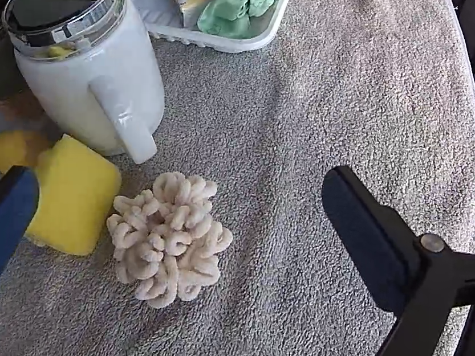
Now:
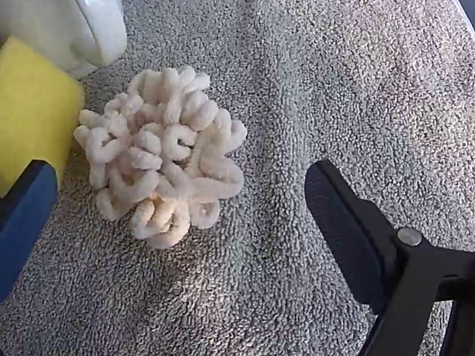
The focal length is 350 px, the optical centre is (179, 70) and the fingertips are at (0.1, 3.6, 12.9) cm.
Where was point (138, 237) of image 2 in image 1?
[139, 299]
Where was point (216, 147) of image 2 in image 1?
[204, 252]
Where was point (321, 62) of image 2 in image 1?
[320, 175]
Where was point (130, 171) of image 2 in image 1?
[140, 258]
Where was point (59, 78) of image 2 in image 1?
[101, 168]
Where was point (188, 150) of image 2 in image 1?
[185, 248]
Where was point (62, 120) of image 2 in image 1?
[101, 203]
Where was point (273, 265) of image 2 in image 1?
[230, 331]
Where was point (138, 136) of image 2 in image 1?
[150, 236]
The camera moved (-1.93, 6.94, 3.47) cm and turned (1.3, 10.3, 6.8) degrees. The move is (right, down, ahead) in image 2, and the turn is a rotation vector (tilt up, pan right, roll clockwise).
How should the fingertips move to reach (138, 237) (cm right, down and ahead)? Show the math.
In image 1: (139, 299)
Lens distortion: too large to triangulate
Depth ≈ 11.5 cm
Right of the camera ≈ -1.5 cm
Down from the camera ≈ 6.0 cm
Offset = (right, down, depth) − fingertips = (-1.5, 6.0, 11.5) − (0.1, 3.6, 12.9) = (-1.6, 2.4, -1.4) cm
Between the fingers? no
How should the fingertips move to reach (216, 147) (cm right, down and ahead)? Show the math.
In image 1: (204, 252)
Lens distortion: too large to triangulate
Depth ≈ 13.0 cm
Right of the camera = (x − centre x) × depth ÷ focal length = (216 − 179) × 13.0 ÷ 350 = 1.4 cm
Down from the camera = (y − centre y) × depth ÷ focal length = (147 − 70) × 13.0 ÷ 350 = 2.9 cm
Offset = (right, down, depth) − fingertips = (1.4, 2.9, 13.0) − (0.1, 3.6, 12.9) = (1.3, -0.7, 0.1) cm
Between the fingers? yes
